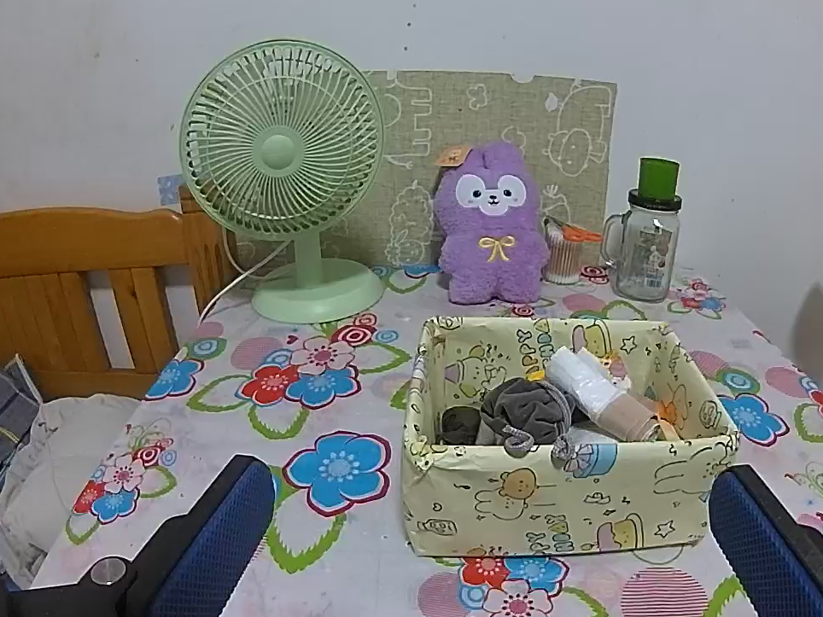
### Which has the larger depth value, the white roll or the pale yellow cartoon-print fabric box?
The white roll

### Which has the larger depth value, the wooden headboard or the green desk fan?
The wooden headboard

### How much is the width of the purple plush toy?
~13.3 cm

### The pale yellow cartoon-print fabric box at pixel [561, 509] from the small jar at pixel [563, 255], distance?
~46.9 cm

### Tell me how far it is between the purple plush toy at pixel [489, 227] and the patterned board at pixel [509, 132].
~16.6 cm

